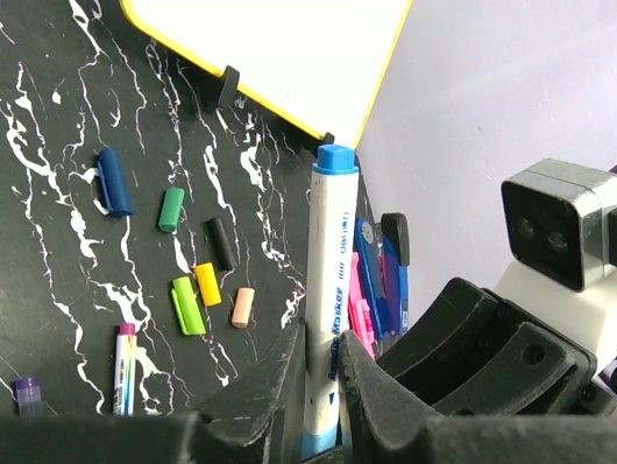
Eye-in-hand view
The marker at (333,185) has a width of 12 millimeters.
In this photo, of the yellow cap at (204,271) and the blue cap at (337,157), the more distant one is the yellow cap.
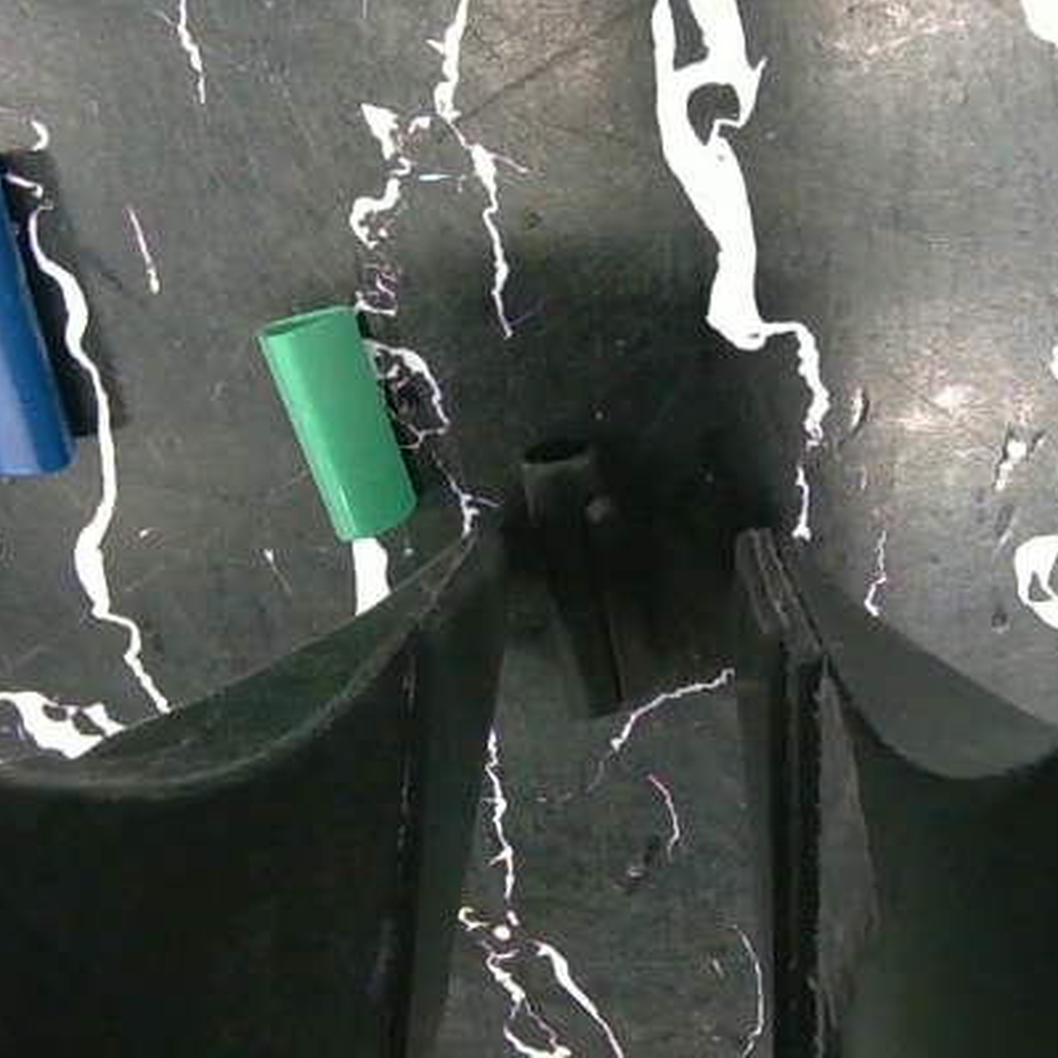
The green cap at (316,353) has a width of 12 millimeters.
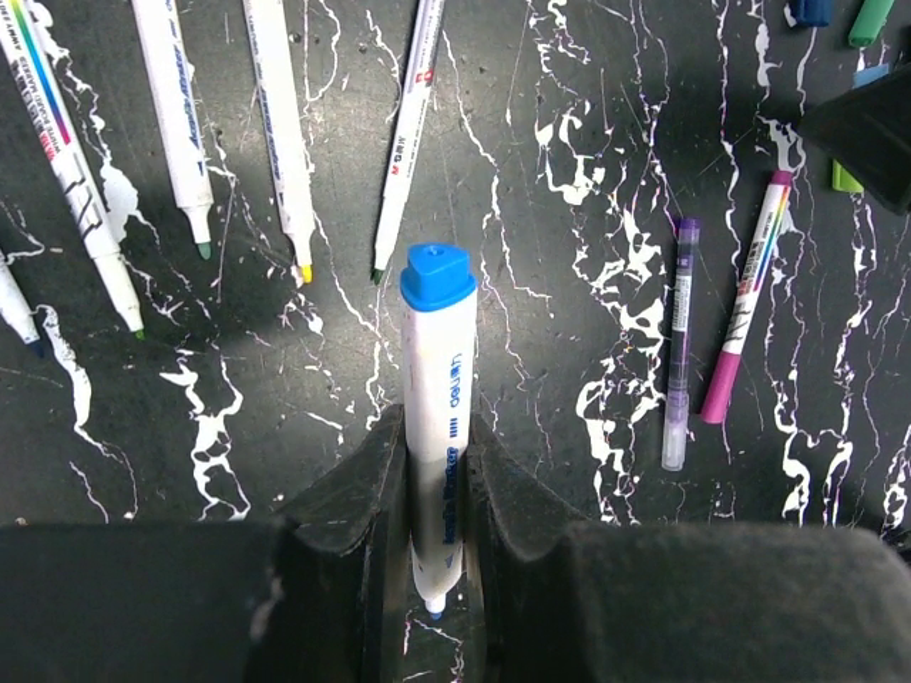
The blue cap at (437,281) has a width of 11 millimeters.
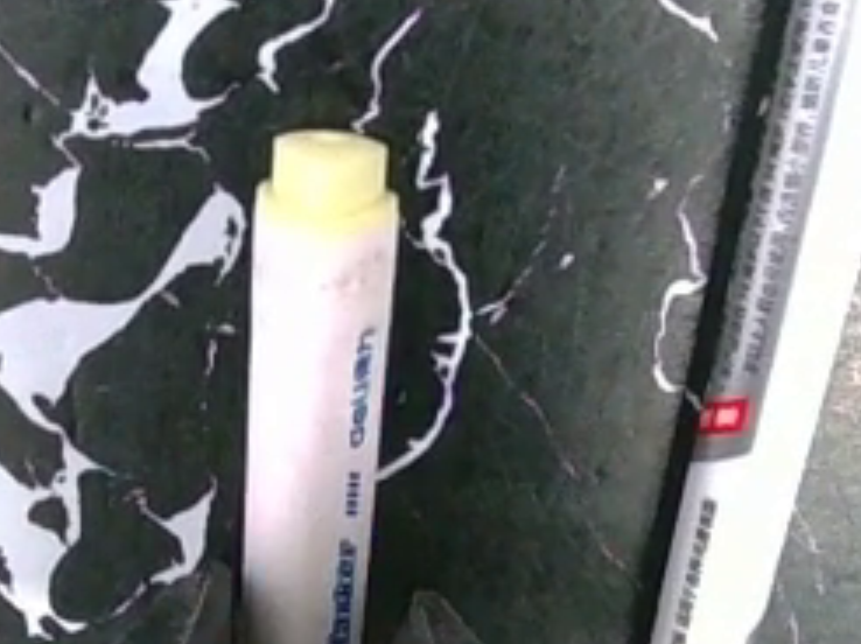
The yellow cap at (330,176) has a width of 10 millimeters.
